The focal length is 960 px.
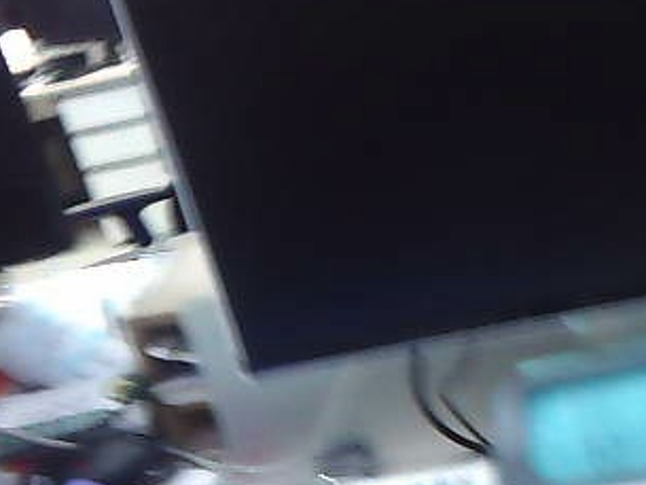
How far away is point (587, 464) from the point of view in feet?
1.61

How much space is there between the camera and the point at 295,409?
734 millimetres

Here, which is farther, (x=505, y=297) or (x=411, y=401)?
(x=411, y=401)

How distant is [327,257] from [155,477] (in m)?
0.37

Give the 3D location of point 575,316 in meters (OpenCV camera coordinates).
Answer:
(0.131, 0.039, 0.491)

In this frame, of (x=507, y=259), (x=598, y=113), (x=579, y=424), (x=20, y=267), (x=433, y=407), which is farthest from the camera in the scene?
(x=20, y=267)

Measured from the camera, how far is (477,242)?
18.92 inches

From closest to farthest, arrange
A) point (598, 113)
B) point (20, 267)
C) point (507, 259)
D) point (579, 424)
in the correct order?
point (598, 113)
point (507, 259)
point (579, 424)
point (20, 267)

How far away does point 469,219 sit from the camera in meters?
0.48

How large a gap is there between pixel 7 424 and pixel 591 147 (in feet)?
1.91

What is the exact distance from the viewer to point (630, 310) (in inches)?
19.22

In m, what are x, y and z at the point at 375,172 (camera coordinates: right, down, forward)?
(0.026, -0.035, 0.476)

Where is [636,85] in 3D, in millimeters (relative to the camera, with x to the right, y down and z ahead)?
(147, -74, 441)

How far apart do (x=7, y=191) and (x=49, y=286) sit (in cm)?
12.6

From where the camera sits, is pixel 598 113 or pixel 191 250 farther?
pixel 191 250

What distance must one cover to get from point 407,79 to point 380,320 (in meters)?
0.13

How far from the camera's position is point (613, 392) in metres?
0.55

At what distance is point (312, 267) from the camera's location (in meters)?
0.50

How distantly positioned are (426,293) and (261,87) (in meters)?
0.13

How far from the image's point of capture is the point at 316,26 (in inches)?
17.91

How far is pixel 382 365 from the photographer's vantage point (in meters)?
0.71

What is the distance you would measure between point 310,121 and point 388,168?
44mm

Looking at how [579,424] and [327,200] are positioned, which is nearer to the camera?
[327,200]
